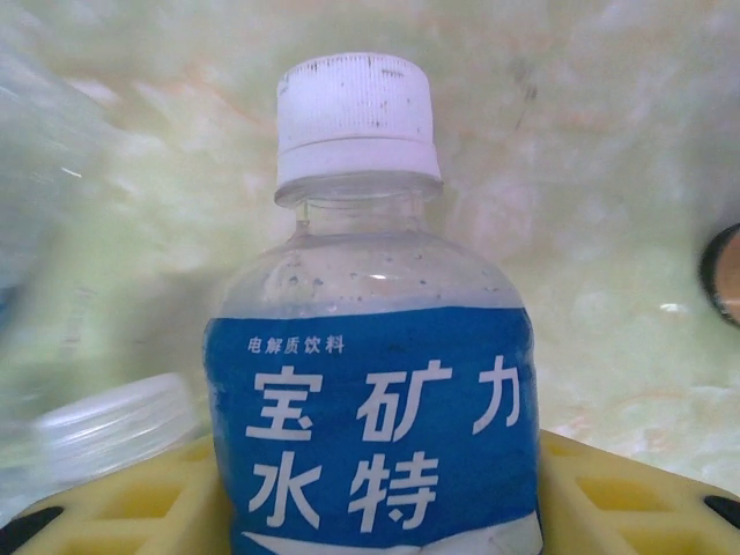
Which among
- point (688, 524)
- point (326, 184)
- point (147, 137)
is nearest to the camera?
point (688, 524)

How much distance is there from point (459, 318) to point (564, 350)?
0.410 feet

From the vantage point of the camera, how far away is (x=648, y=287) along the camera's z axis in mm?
175

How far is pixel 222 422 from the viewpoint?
0.067 metres

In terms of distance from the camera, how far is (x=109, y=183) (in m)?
0.164

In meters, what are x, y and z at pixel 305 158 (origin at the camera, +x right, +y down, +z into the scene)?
(-0.012, -0.021, 0.081)

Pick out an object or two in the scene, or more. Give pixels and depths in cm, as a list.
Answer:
- white-capped bottle (370, 405): 6.1 cm

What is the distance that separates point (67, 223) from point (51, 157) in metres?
0.025

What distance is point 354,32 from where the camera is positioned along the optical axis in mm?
170

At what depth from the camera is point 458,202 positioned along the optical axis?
17.1 centimetres

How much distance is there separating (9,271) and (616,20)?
249 mm

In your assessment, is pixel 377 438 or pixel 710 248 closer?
pixel 377 438

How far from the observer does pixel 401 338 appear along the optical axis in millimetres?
63

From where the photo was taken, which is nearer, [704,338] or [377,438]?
[377,438]

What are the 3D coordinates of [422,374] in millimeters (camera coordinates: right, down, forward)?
(7, 13, 62)

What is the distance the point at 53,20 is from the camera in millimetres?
164

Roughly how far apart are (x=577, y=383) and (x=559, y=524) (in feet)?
0.397

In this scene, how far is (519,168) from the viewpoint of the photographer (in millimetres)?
172
